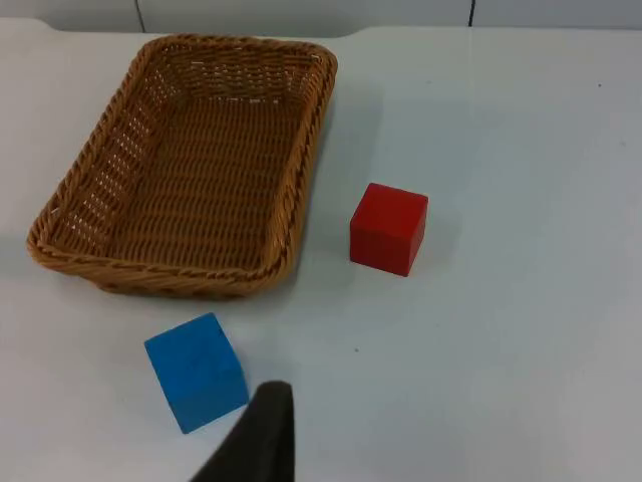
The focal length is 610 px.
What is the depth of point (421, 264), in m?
0.493
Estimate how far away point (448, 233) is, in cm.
51.4
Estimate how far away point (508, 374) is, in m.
0.429
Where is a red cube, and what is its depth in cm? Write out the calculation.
Pixel: (388, 227)
Opposite edges: (375, 268), (398, 188)
Apparent size = sqrt((398 - 375)^2 + (268 - 188)^2) = 83 px
True size: about 6.6 cm
Depth = focal length * true size / apparent size = 610 * 6.6 / 83 = 48.5 cm
